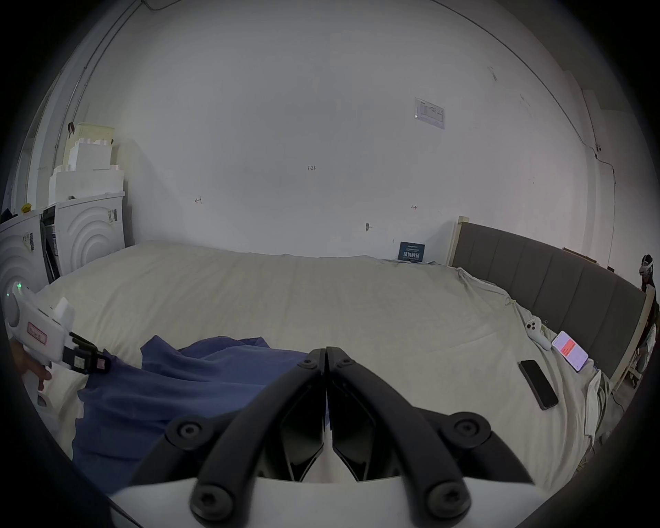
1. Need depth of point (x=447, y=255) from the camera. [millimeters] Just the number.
1169
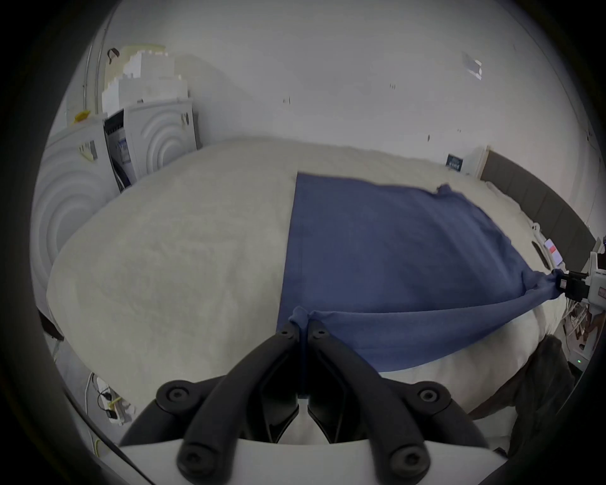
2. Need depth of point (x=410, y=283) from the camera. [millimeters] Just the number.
199
